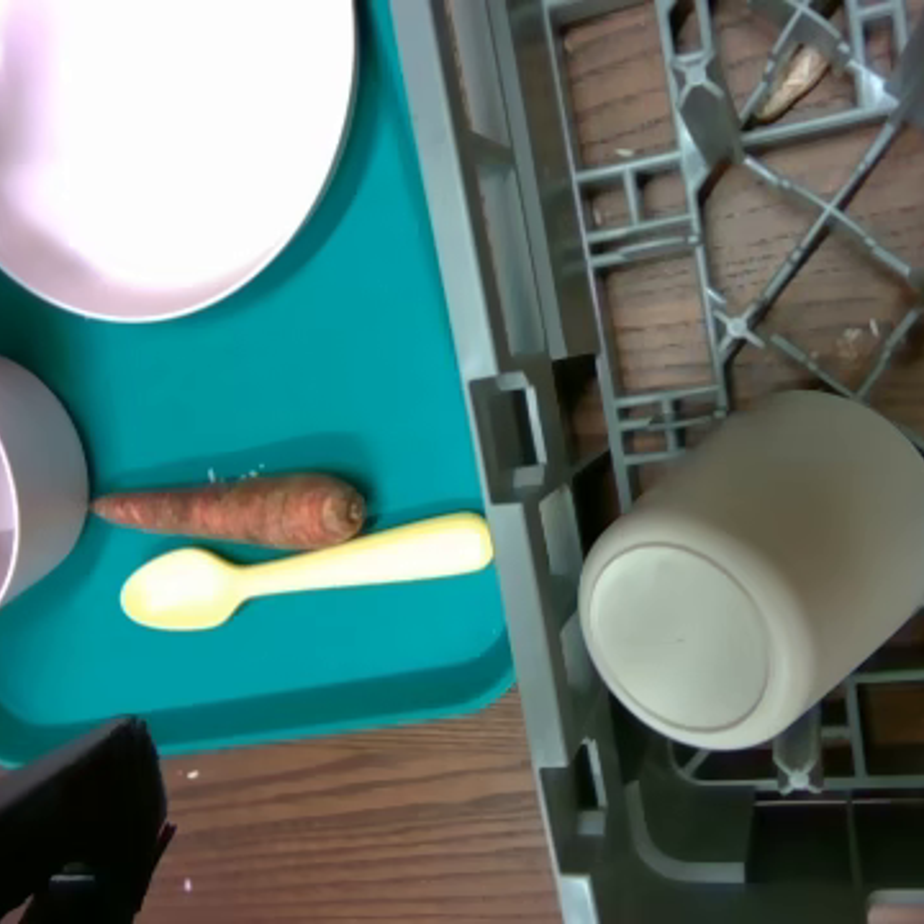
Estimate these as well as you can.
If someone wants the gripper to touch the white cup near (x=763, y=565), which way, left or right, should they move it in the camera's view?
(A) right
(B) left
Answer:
(A) right
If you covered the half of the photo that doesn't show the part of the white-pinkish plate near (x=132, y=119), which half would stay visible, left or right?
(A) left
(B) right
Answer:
(A) left
